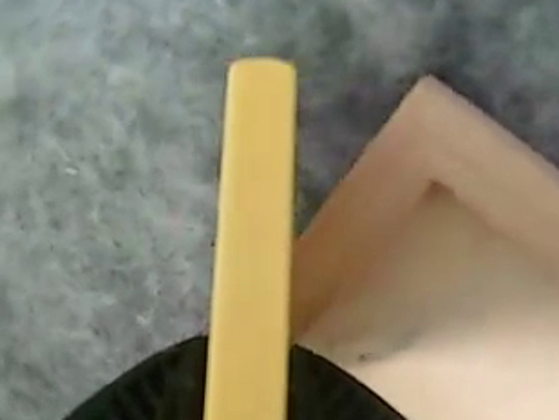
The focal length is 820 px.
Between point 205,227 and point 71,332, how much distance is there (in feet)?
0.12

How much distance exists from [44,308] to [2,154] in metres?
0.03

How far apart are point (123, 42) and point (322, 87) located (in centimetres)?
3.4

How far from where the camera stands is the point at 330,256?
125 millimetres

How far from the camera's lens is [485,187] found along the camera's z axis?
0.11 metres

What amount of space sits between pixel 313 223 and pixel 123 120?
3.8 cm

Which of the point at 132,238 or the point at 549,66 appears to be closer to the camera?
the point at 549,66

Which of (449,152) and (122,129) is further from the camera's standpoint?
(122,129)

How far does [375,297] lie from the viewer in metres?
0.13

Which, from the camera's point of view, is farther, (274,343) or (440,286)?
(440,286)

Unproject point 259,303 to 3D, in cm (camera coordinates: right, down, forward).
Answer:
(-0.2, 1.2, 10.2)

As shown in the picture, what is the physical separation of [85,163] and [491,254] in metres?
0.07

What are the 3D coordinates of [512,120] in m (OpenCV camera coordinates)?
(0.033, -0.013, 0.117)

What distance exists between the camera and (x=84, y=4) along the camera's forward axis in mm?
133

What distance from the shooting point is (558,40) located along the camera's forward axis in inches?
4.40

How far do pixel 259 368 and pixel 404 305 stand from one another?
3.5cm

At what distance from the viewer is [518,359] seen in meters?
0.12

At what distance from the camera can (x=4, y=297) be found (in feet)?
0.52

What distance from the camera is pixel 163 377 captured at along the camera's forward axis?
11.4 cm

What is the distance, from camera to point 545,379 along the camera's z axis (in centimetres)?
12.4

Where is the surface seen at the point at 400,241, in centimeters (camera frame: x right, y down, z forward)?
(1.8, 0.5, 12.3)
